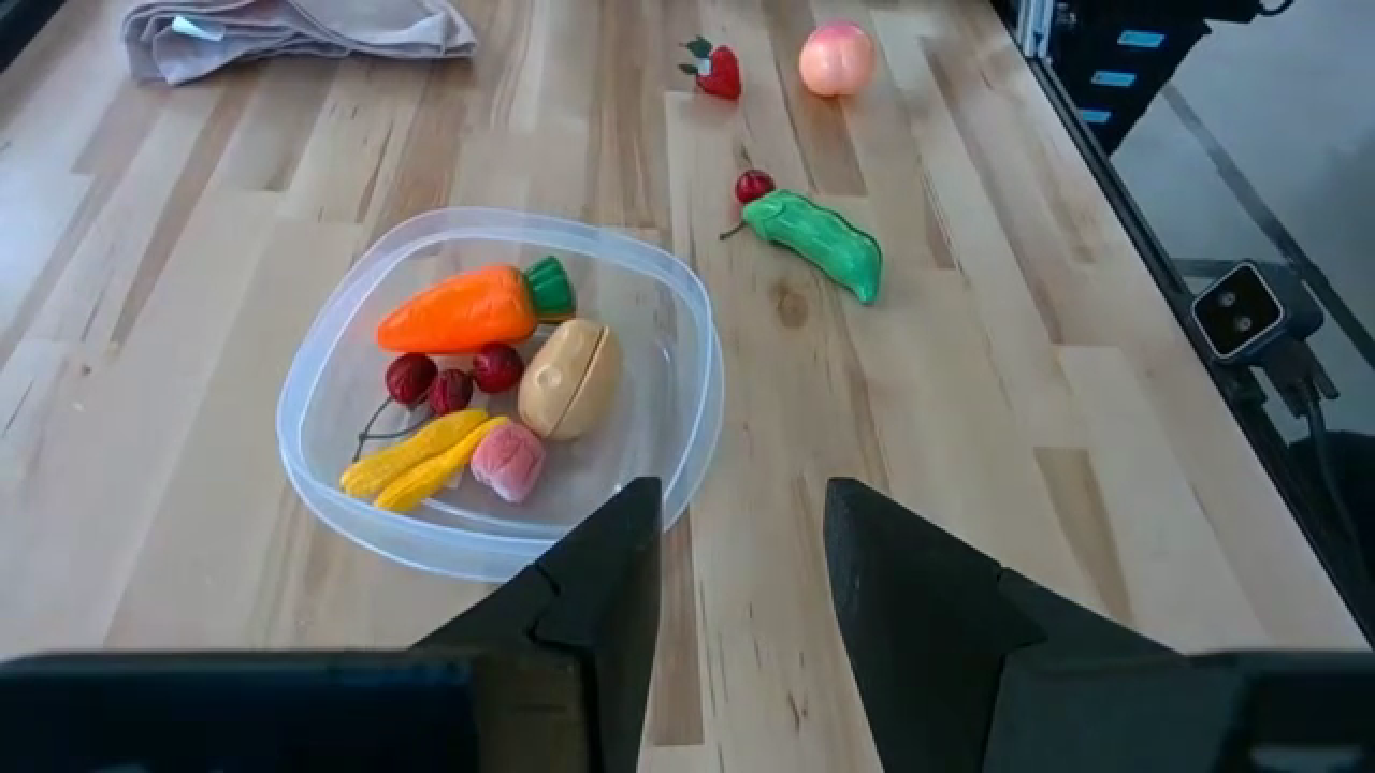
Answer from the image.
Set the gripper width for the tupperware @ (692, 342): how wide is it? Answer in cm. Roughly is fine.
About 21 cm, judging by the image.
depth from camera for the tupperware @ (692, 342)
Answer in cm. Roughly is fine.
It's roughly 37 cm from the lens.
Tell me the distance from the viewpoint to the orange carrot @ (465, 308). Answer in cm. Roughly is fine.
Around 32 cm.
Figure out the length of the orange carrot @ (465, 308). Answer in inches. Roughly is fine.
Looks like 4 in.
